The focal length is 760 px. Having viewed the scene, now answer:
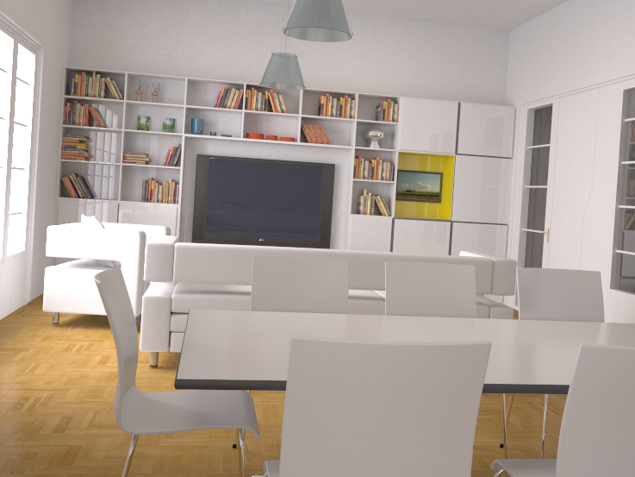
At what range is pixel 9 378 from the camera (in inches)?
190

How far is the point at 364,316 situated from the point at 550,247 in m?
5.42

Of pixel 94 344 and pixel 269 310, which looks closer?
pixel 269 310

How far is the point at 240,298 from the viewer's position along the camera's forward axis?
17.2 ft

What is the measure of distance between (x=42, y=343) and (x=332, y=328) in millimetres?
3553

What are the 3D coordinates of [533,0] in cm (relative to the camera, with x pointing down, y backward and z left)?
(-260, -816, -237)

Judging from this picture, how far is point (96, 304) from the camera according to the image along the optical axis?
6461 millimetres

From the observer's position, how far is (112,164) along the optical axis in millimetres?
8793

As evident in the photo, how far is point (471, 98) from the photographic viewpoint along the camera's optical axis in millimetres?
9676

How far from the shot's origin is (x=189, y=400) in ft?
9.28

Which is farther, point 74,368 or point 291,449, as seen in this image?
point 74,368

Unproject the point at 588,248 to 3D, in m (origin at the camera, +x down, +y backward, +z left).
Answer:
(0.10, -7.39, -2.66)

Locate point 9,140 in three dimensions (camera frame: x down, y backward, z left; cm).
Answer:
(-84, -662, 261)

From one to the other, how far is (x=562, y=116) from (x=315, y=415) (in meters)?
7.04

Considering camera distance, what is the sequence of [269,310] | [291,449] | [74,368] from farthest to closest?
[74,368] > [269,310] > [291,449]

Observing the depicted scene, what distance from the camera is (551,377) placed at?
2.36 m

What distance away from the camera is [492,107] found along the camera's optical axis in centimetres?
932

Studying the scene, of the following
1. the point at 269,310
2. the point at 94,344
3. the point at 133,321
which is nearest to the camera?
the point at 133,321

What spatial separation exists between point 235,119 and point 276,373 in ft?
23.8

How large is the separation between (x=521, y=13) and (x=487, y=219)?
8.23 ft

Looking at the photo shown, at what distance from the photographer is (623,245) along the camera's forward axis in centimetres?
683

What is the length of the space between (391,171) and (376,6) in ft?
6.46
